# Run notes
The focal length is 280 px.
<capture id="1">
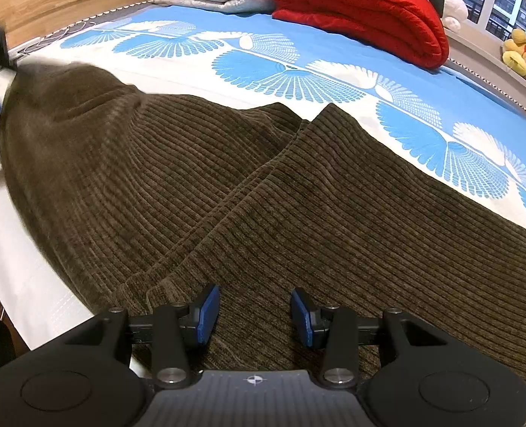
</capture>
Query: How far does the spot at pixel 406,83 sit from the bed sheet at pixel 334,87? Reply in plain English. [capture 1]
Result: 9.6 inches or so.
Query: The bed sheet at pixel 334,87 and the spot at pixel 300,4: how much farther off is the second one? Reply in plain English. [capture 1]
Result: Roughly 11.0 inches farther from the camera.
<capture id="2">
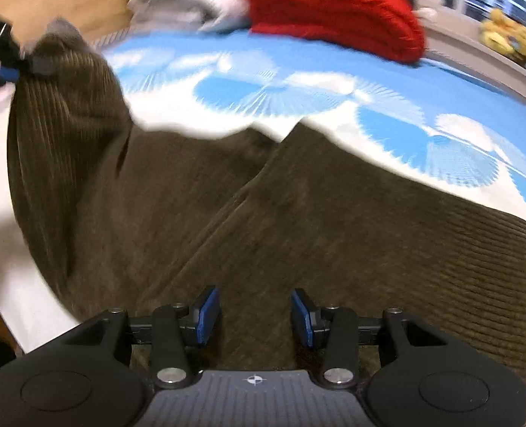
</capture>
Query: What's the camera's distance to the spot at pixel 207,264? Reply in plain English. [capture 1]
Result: I'd estimate 5.9 inches.
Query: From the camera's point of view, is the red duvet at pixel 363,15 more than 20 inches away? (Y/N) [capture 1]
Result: Y
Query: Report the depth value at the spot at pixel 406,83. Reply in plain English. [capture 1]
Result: 20.9 inches, roughly.
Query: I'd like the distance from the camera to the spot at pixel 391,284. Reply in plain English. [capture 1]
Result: 6.0 inches.
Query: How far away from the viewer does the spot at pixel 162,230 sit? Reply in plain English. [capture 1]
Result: 6.5 inches, roughly.
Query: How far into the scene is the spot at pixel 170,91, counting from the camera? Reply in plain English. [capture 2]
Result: It's about 18.6 inches away.
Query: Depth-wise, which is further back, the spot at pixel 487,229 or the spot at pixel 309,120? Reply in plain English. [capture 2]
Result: The farther one is the spot at pixel 309,120.
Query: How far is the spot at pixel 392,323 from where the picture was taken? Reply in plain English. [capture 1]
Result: 3.1 inches from the camera.
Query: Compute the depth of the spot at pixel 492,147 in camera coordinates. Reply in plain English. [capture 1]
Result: The spot at pixel 492,147 sits about 16.4 inches away.
